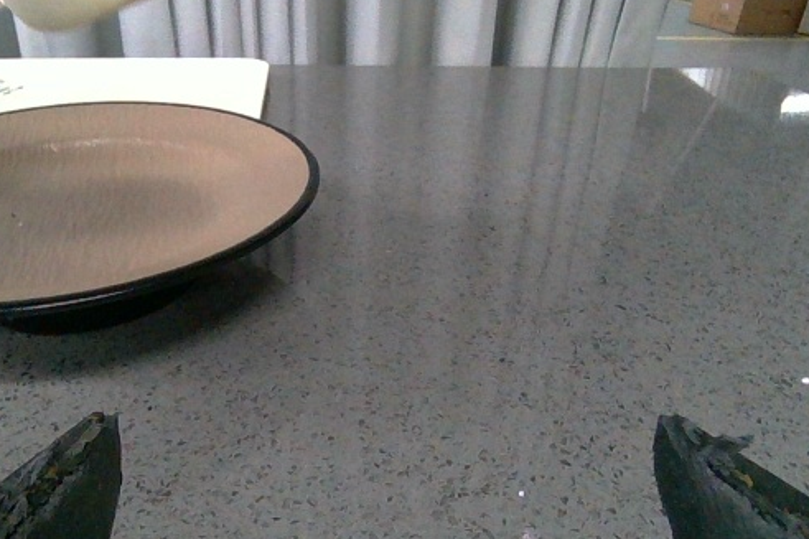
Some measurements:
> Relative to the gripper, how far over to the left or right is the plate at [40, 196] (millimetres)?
157 mm to the left
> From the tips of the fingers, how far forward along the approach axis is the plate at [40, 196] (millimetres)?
roughly 247 mm
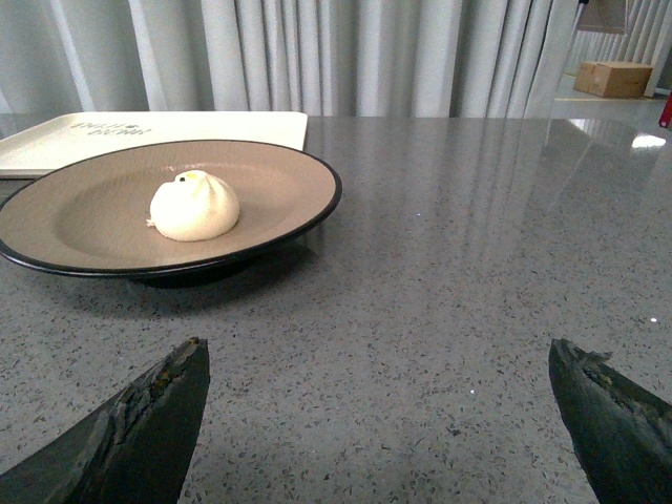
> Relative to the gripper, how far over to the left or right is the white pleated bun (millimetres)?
98 mm to the left
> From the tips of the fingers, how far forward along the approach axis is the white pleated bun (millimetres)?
roughly 170 mm
